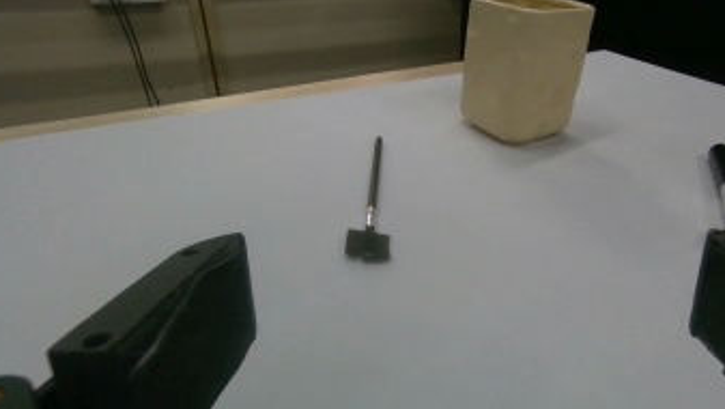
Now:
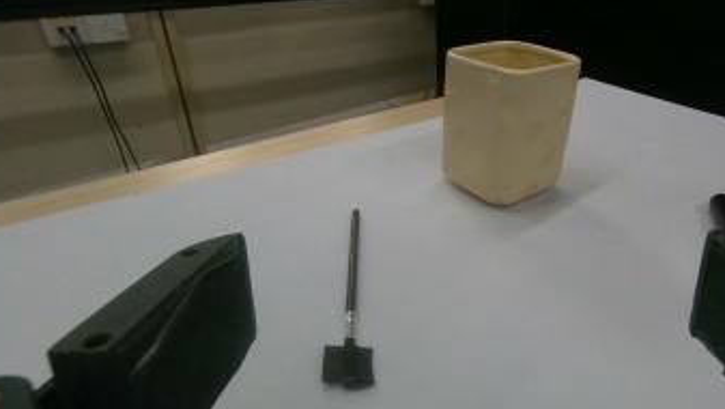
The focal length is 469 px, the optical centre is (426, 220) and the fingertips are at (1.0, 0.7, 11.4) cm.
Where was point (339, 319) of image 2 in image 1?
[361, 212]
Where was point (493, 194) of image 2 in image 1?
[506, 131]
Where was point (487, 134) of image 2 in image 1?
[503, 71]
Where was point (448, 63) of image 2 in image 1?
[471, 10]
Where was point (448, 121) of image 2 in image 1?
[468, 64]
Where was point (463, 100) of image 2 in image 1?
[484, 40]
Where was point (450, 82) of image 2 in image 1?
[472, 26]
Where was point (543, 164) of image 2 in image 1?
[554, 106]
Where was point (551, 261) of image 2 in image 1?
[556, 187]
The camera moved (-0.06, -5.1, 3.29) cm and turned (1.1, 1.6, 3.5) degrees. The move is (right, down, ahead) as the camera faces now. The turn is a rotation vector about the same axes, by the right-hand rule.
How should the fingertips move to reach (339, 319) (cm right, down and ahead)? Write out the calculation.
Match in image 1: (361, 212)
Lens distortion: small
With the camera's turn undone = (361, 212) rotated by (-1.1, -1.6, -3.5) degrees = (348, 225)
Parallax in y = 225 − 319 = -94 px
Pixels from centre = 225 − 220 = 5 px
Depth = (focal length × move down − pixels from centre × move ahead) ÷ parallax = (469 × (-5.1) − 5 × 3.29) ÷ (-94) = (-2391.9 − 16.45) ÷ (-94) = -2408.35 ÷ (-94) = 25.6 cm
Right of the camera = (x − centre x) × depth ÷ focal length = (339 − 426) × 25.6 ÷ 469 = -4.7 cm
Down from the camera = (y − centre y) × depth ÷ focal length = (319 − 220) × 25.6 ÷ 469 = 5.4 cm
Offset = (right, down, depth) − fingertips = (-4.7, 5.4, 25.6) − (1.0, 0.7, 11.4) = (-5.7, 4.7, 14.2) cm
Between the fingers? no
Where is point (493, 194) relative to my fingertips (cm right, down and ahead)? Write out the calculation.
Match in image 1: (506, 131)
Lens distortion: small
With the camera's turn undone = (506, 131) rotated by (-1.1, -1.6, -3.5) degrees = (487, 136)
Parallax in y = 136 − 194 = -58 px
Pixels from centre = 136 − 220 = -84 px
Depth = (focal length × move down − pixels from centre × move ahead) ÷ parallax = (469 × (-5.1) − (-84) × 3.29) ÷ (-58) = (-2391.9 − (-276.36)) ÷ (-58) = -2115.54 ÷ (-58) = 36.5 cm
Right of the camera = (x − centre x) × depth ÷ focal length = (493 − 426) × 36.5 ÷ 469 = 5.2 cm
Down from the camera = (y − centre y) × depth ÷ focal length = (194 − 220) × 36.5 ÷ 469 = -2.0 cm
Offset = (right, down, depth) − fingertips = (5.2, -2.0, 36.5) − (1.0, 0.7, 11.4) = (4.2, -2.7, 25.1) cm
Between the fingers? no
